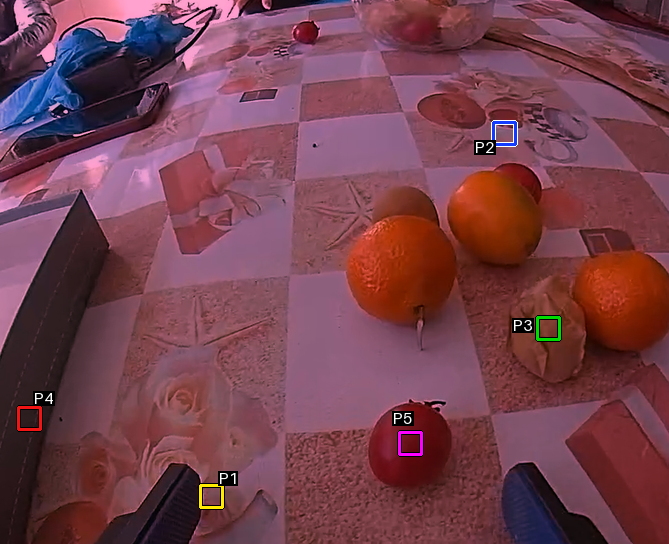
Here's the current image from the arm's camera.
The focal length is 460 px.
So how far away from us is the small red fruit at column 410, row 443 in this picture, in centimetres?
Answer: 10.7 cm
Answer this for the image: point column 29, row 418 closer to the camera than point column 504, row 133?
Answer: Yes
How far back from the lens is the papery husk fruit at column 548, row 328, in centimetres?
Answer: 12.1 cm
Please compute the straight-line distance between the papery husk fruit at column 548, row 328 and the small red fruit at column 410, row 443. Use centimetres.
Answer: 5.3 cm
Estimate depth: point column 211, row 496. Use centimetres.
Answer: 11.7 cm
